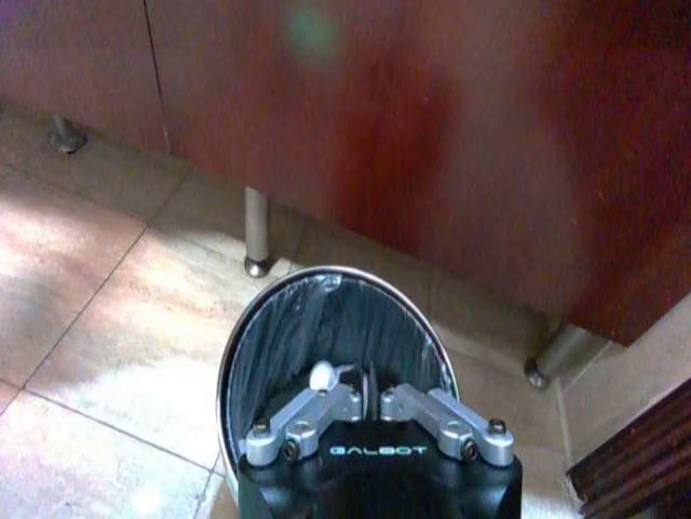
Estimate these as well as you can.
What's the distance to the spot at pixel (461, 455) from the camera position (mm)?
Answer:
119mm
